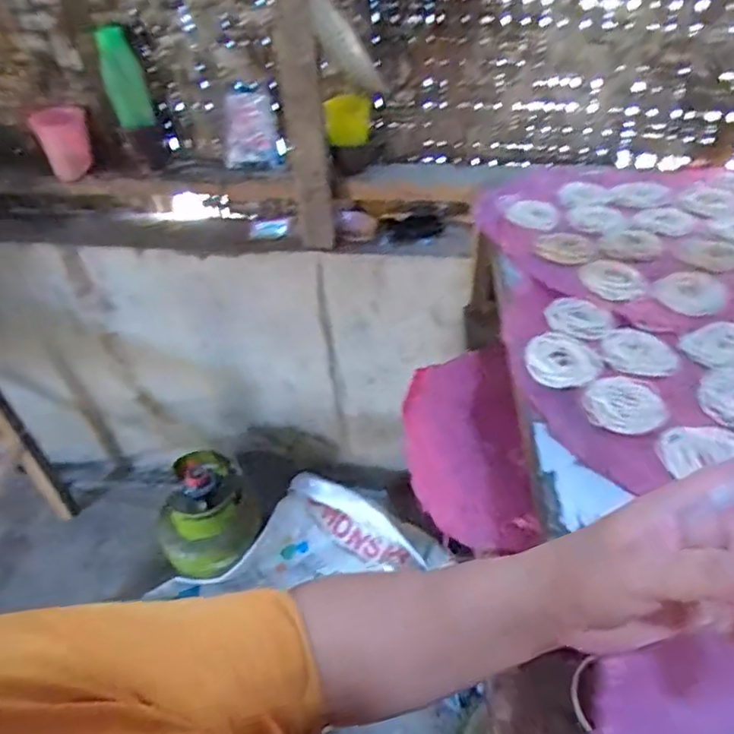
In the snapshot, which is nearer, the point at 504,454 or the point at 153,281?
the point at 504,454

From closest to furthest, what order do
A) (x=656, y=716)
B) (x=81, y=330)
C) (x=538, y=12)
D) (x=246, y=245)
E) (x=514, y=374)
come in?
(x=656, y=716), (x=514, y=374), (x=538, y=12), (x=246, y=245), (x=81, y=330)

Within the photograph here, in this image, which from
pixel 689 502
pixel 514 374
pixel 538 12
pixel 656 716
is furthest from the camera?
pixel 538 12

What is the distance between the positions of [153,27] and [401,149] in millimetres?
472

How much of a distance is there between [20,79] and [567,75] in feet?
3.272

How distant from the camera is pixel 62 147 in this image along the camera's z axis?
1.108 metres

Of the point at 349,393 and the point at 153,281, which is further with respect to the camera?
the point at 349,393

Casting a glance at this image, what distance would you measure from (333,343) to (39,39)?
768 mm

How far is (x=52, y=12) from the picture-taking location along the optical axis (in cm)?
94.7

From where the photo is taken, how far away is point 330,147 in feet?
3.543

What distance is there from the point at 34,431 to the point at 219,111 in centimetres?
100.9

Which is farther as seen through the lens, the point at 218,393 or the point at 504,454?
the point at 218,393

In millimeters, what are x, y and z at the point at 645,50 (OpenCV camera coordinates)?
(468, -531, 997)

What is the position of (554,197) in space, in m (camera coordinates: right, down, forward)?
(0.260, -0.236, 0.824)

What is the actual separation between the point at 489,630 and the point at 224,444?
4.604ft

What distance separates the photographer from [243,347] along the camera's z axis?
135.1 centimetres

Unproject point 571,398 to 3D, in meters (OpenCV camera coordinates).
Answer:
(0.190, 0.029, 0.554)

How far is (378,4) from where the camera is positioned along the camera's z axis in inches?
38.23

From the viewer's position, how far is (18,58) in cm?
105.5

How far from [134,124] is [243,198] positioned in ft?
0.768

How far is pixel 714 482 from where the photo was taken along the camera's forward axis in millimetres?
264

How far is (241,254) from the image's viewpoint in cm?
116.7

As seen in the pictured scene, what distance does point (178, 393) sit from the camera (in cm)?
148.3
